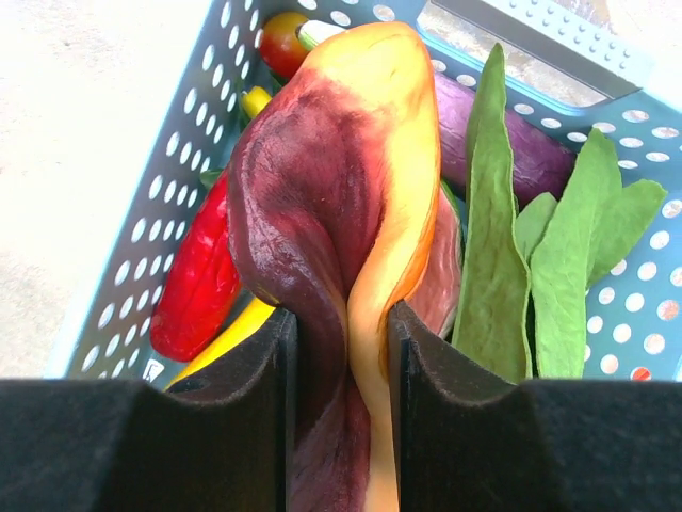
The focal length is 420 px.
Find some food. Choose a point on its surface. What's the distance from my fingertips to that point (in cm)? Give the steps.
Where the fingertips would meet: at (344, 306), depth ≈ 15.0 cm
Food: at (333, 210), depth ≈ 13.0 cm
Forward = object depth - fingertip depth = 13.0 - 15.0 = -2.0 cm
Right of the fingertips ≈ -0.4 cm
Down from the fingertips ≈ -3.2 cm
Distance = √(forward² + right² + down²) = √((-2.0)² + (-0.4)² + (-3.2)²) = 3.8 cm
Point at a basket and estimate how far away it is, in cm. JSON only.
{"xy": [633, 306], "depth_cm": 18.3}
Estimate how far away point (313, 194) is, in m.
0.128
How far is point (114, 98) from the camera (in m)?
0.191
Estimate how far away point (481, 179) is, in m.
0.155
